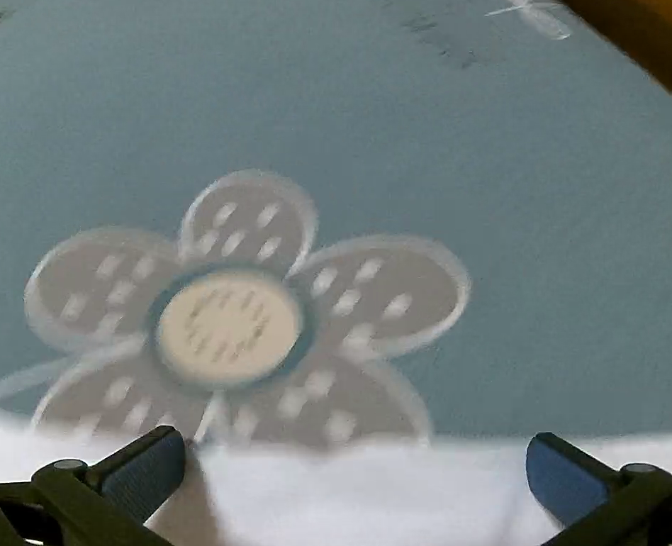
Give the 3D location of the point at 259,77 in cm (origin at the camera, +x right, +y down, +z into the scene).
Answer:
(-4.2, -10.7, 27.3)

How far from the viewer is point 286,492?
0.427 feet

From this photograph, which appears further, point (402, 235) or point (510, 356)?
point (402, 235)

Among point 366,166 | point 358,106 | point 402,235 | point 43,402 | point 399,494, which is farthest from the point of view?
point 358,106

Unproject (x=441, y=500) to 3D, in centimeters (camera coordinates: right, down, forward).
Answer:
(2.7, 6.0, 12.7)

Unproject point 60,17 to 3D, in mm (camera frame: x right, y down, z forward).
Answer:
(-223, -210, 349)

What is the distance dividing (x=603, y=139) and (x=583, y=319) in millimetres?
124

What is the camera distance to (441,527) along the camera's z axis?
0.123 m

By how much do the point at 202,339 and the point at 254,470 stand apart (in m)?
0.052

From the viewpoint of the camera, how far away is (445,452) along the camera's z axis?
0.139 metres

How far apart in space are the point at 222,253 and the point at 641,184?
19.6 centimetres

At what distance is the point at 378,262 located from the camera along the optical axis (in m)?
0.191

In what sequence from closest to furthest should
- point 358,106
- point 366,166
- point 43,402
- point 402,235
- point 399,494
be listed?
point 399,494 → point 43,402 → point 402,235 → point 366,166 → point 358,106

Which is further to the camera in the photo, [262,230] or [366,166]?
[366,166]

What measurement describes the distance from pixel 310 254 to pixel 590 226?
0.385 ft

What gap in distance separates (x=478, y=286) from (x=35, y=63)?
1.042ft

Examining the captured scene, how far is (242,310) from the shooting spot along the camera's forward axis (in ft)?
0.584

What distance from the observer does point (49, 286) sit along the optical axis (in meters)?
0.184

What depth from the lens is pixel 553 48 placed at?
0.310m

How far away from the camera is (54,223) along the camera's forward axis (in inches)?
8.03

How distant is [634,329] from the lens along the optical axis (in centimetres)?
17.2

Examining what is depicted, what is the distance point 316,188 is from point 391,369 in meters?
0.088

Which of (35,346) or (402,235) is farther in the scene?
(402,235)
